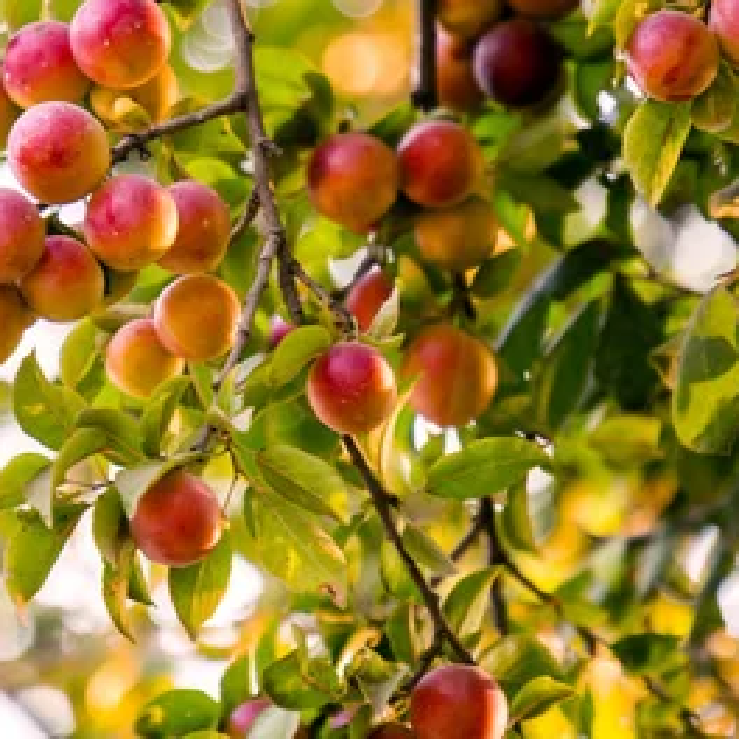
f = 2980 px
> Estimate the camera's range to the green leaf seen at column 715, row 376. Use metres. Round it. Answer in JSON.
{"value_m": 0.90}
